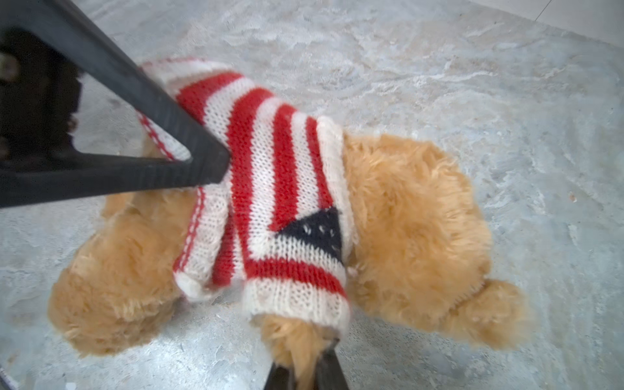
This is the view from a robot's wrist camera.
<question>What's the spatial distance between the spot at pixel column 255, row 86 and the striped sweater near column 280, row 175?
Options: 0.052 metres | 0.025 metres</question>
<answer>0.052 metres</answer>
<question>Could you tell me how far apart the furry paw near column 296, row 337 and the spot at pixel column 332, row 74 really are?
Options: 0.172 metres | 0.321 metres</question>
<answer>0.321 metres</answer>
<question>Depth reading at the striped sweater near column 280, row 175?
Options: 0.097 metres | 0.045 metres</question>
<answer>0.097 metres</answer>
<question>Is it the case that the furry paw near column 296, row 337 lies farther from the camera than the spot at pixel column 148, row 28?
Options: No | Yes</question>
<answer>No</answer>
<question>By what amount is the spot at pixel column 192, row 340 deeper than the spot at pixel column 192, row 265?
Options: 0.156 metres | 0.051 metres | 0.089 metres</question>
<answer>0.089 metres</answer>
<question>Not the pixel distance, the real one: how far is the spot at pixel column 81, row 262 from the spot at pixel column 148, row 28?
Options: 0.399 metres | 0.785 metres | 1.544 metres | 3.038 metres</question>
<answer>0.399 metres</answer>
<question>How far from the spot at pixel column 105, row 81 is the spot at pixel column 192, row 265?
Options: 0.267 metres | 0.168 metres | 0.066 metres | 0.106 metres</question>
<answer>0.066 metres</answer>
